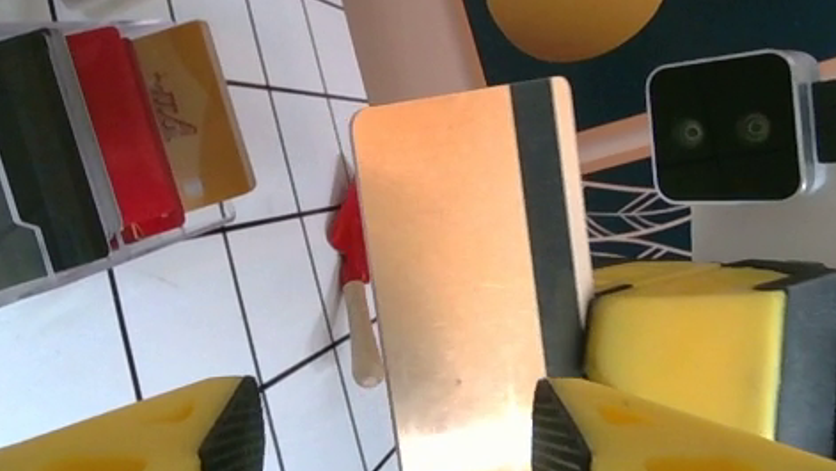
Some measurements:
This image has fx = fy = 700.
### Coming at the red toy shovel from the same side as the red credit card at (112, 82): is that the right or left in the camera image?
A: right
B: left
B

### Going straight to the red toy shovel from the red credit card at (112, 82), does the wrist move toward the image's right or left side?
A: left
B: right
B

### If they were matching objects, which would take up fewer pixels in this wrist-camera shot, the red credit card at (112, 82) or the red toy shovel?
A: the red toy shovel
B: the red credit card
A

